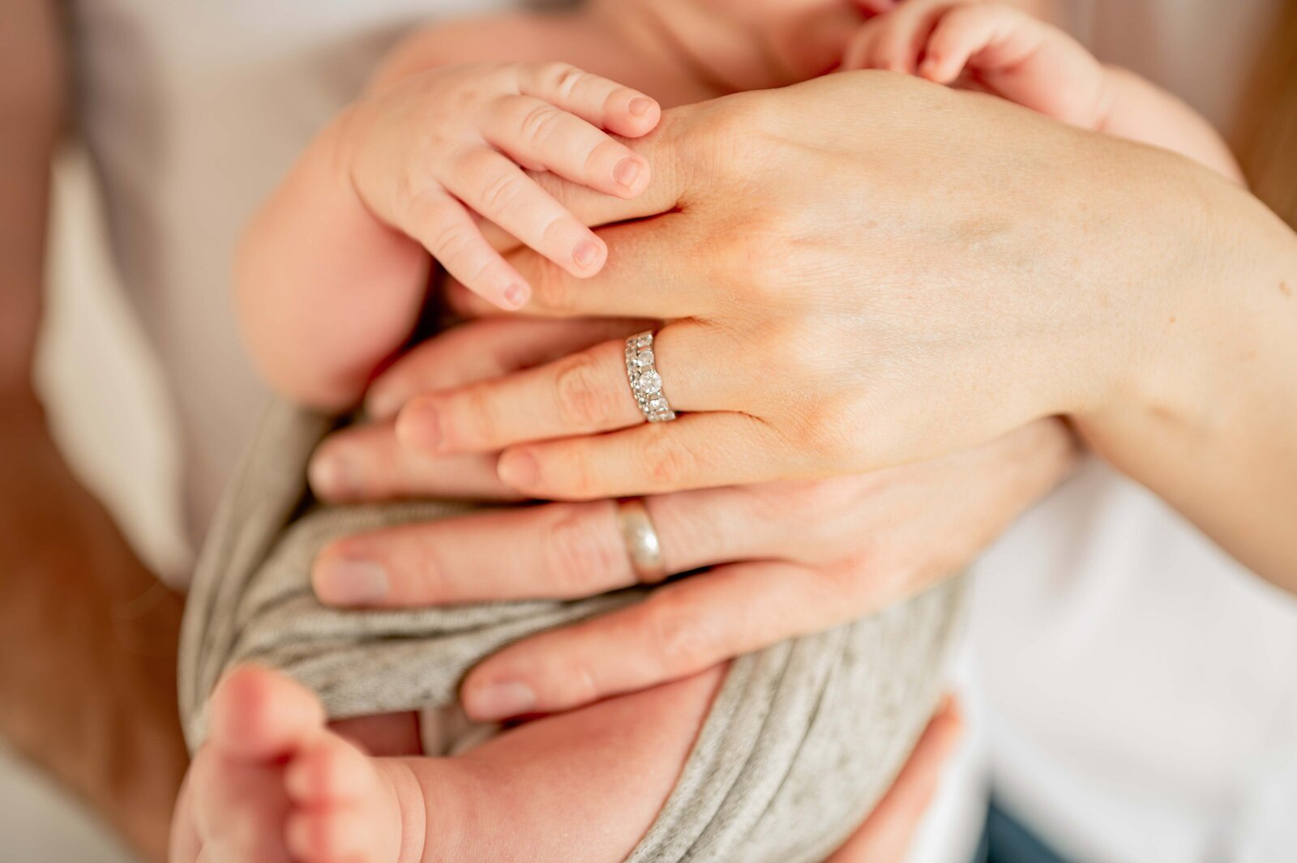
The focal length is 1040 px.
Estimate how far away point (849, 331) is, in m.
0.217
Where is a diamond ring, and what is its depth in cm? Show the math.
Position in the image: (646, 378)
Edges: (635, 335), (659, 421)
Size in the image = √((659 - 635)² + (421 - 335)²) = 89 px
True size ≈ 2.0 cm
Depth = focal length × true size / size in the image = 1040 × 2.0 / 89 = 23.4 cm
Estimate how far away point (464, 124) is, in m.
0.229
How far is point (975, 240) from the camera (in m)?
0.218
